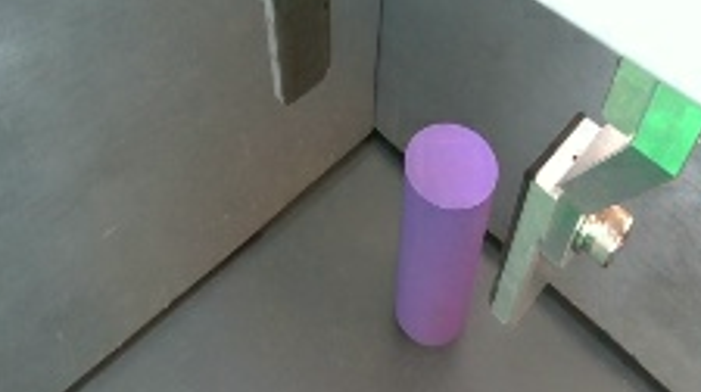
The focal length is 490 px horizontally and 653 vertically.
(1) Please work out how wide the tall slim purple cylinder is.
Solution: Probably around 1.6 inches.
